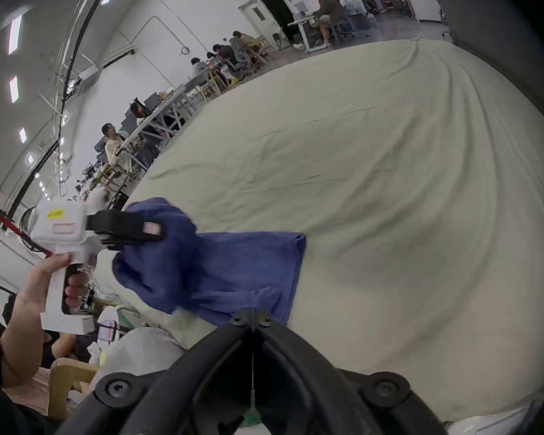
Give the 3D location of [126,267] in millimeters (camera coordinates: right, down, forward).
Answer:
(-263, 91, 275)

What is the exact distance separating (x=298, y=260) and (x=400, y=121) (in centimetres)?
35.7

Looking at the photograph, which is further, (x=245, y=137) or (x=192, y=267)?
(x=245, y=137)

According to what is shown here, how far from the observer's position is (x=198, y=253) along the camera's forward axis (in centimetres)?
32.5

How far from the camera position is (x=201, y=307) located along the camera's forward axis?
289mm

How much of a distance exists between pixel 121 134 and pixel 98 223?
2905 millimetres

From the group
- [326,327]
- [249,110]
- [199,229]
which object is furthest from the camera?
[249,110]

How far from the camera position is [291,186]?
1.205 ft

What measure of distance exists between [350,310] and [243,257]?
0.597 feet

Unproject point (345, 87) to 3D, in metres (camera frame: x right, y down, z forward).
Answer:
(0.245, -0.415, 0.503)

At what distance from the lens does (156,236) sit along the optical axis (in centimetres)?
26.2

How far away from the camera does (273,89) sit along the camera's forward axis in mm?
777

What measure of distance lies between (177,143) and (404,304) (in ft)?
4.109

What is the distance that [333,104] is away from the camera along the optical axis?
1.532ft

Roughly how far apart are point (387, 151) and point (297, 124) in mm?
269

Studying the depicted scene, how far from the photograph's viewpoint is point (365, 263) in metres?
0.228

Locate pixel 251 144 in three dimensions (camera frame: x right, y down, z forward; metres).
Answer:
(-0.057, -0.217, 0.542)

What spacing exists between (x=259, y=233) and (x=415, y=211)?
0.246m

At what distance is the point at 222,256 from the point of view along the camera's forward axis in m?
0.318

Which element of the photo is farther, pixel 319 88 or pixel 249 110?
pixel 249 110

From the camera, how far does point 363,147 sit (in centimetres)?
33.3

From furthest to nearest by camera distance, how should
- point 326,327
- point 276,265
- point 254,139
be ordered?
1. point 254,139
2. point 276,265
3. point 326,327

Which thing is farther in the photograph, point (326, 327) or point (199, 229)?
point (199, 229)
